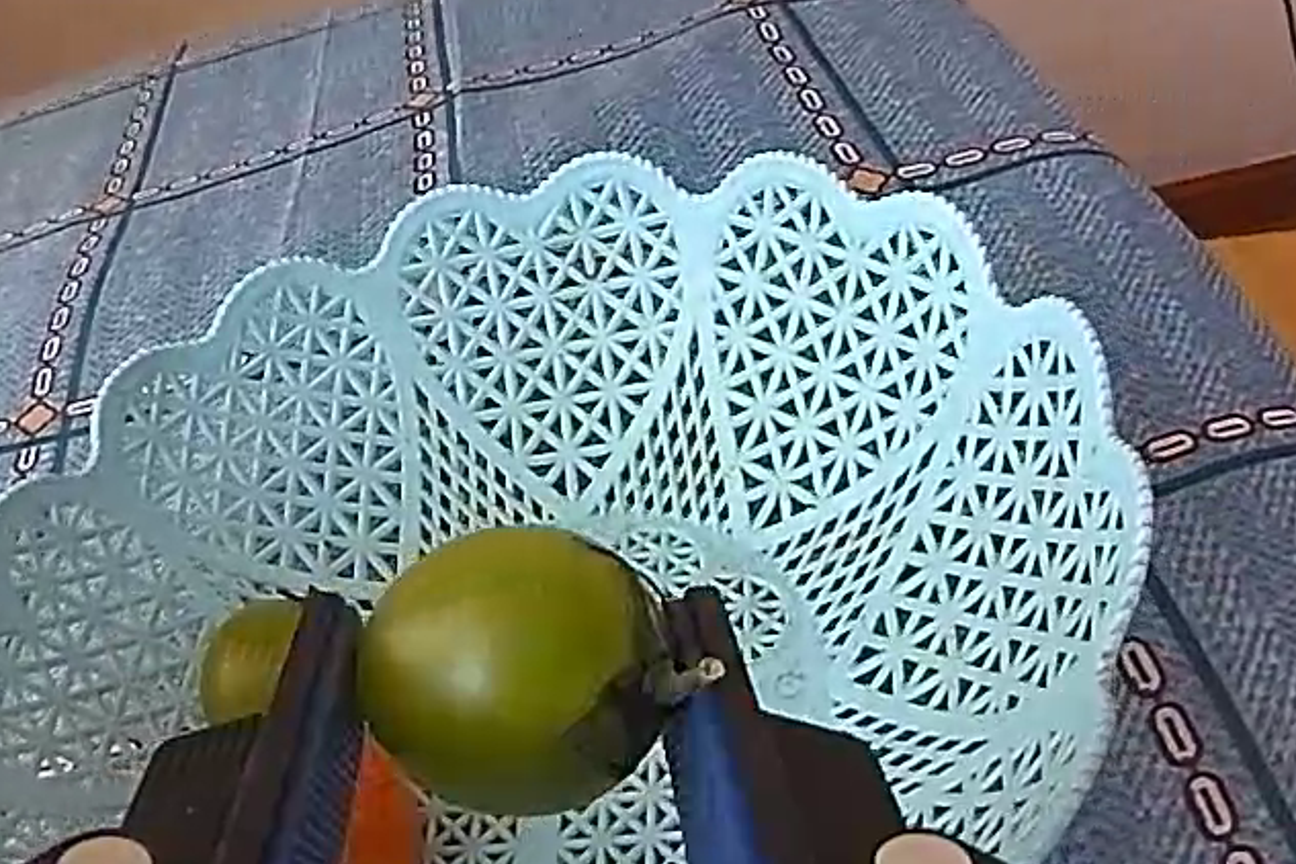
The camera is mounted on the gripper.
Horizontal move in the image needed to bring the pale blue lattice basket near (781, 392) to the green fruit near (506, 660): left.
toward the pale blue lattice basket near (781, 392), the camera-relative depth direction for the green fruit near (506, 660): farther
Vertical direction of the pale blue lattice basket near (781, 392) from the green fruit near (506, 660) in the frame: up
